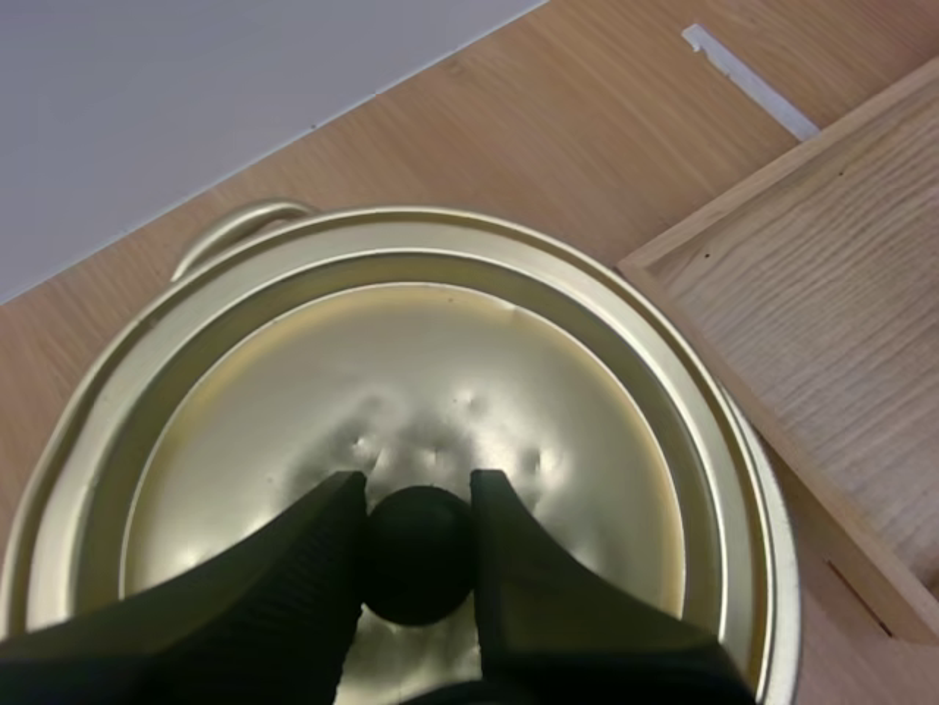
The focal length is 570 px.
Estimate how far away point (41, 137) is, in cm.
27.9
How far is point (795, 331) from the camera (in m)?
0.224
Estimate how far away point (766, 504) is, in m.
0.143
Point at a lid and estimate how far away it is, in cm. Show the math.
Location: (405, 345)
Endpoints: (69, 408), (764, 463)
Apparent size = √((764 - 69)² + (463 - 408)²) = 697 px
True size ≈ 17.2 cm
Depth = focal length · true size / apparent size = 570 · 17.2 / 697 = 14.1 cm
